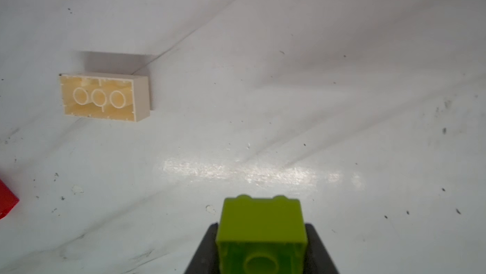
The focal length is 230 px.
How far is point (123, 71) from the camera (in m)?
0.195
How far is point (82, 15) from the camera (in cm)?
19.0
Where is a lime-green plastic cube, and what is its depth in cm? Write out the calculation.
Location: (261, 235)
Edges: (217, 247), (305, 249)
Size in the image = √((305 - 217)² + (249 - 247)²) = 88 px
True size ≈ 3.1 cm
Distance = focal length × true size / size in the image = 230 × 3.1 / 88 = 8.1 cm
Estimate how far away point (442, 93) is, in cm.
16.6
